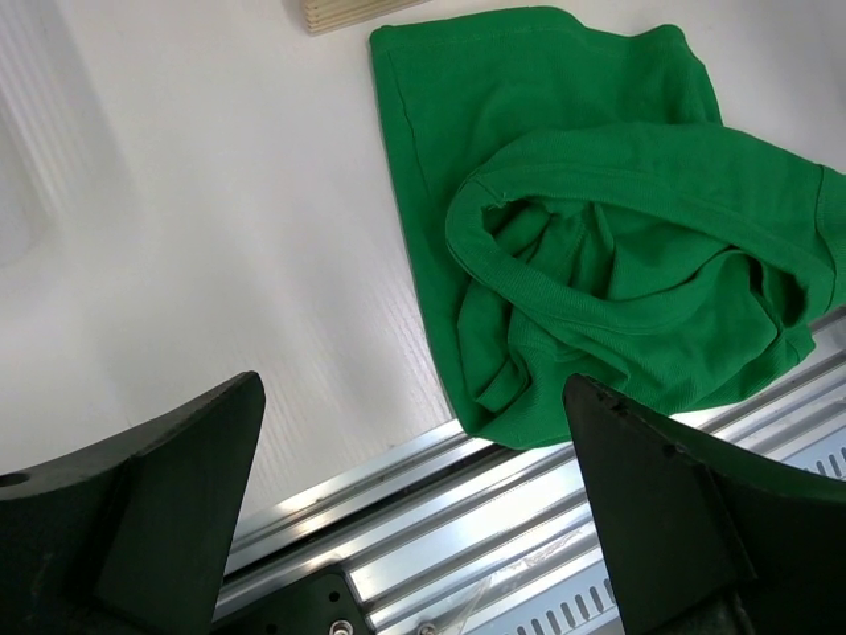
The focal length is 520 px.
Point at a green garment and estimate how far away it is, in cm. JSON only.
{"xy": [612, 237], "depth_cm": 31.0}
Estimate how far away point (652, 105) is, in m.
0.339
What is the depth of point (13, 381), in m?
0.290
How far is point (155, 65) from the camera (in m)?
0.306
